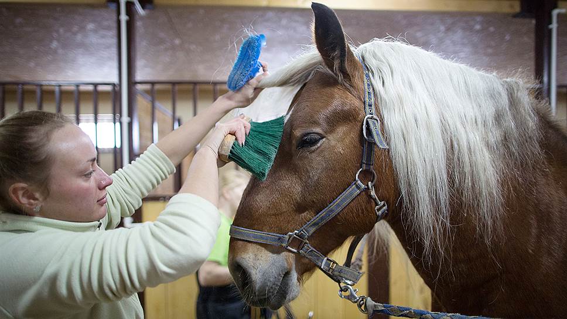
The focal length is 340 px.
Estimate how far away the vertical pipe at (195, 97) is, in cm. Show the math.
Opposite edges: (195, 84), (195, 115)
Real size: about 27.3 cm
Size in the image = 115 - 84 = 31 px
Depth = focal length * real size / size in the image = 340 * 27.3 / 31 = 299.4 cm
